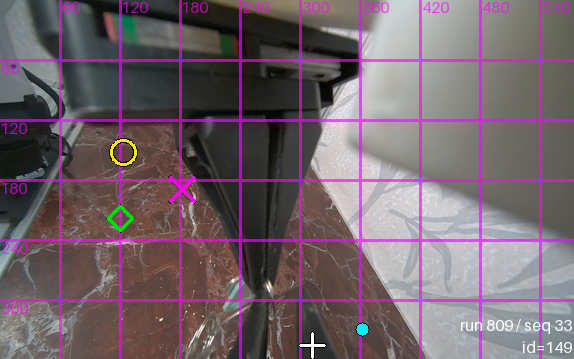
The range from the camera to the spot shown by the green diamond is 37.2 cm.
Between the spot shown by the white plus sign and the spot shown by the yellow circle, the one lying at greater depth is the spot shown by the yellow circle.
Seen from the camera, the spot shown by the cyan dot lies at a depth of 42.9 cm.
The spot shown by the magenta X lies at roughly 47.7 cm from the camera.
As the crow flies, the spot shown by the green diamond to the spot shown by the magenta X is 13.1 cm.
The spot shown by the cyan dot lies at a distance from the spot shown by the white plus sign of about 47.4 cm.
